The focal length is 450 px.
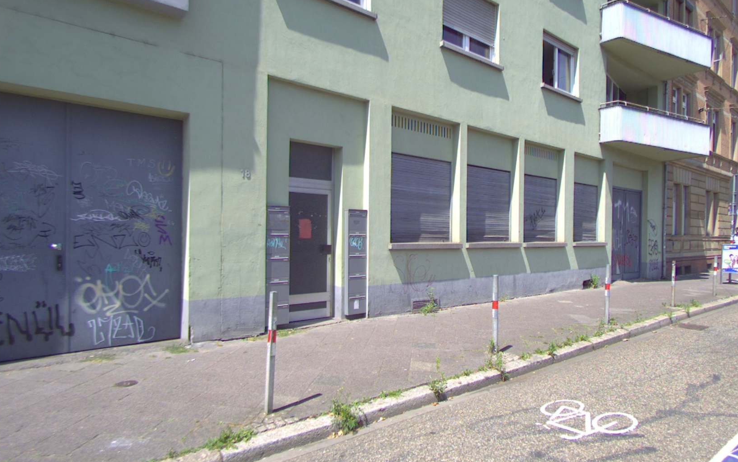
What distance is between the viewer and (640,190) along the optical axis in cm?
1451

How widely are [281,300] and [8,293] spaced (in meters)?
3.04

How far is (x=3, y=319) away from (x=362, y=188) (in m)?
4.87

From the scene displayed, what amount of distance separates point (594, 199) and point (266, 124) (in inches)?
399

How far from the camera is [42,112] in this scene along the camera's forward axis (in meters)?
5.04

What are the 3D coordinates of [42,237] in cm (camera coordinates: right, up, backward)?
(-359, -7, -503)

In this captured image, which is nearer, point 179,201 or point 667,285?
point 179,201

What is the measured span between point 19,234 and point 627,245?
15.0 meters

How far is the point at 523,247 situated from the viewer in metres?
10.1

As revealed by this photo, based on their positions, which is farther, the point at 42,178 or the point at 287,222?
the point at 287,222

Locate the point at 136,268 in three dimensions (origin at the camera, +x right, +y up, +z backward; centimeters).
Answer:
(-286, -45, -559)

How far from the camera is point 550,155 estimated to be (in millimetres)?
11112

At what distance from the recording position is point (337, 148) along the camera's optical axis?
24.2 feet

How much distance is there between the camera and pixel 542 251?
34.8ft

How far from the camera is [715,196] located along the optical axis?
61.9 feet

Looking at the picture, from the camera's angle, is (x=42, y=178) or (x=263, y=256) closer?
(x=42, y=178)

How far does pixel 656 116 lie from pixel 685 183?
18.4 feet

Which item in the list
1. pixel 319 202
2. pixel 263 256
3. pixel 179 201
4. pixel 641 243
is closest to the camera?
pixel 179 201

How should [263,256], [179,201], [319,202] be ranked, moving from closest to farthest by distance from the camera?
[179,201]
[263,256]
[319,202]

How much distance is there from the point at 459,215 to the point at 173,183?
17.3 ft

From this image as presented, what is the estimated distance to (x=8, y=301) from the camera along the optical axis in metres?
4.86

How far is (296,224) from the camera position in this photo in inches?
276

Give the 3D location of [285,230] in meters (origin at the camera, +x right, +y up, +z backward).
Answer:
(-1.20, 0.01, -6.48)
